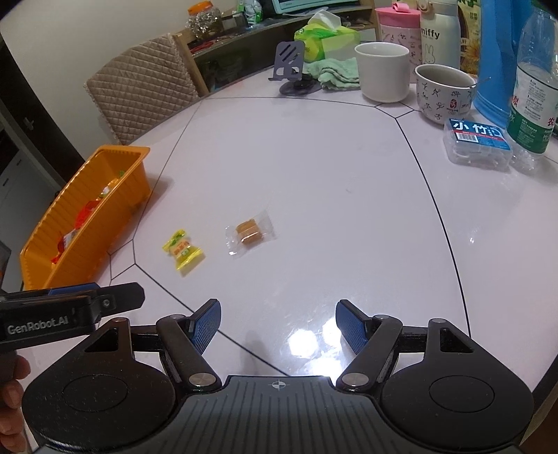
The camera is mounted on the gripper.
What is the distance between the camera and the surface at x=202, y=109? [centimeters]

49.1 cm

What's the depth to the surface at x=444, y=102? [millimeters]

244 mm

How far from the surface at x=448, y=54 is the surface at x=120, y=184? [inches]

20.3 in

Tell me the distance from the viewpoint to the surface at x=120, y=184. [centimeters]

29.2 cm

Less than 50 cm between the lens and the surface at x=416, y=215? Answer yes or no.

yes

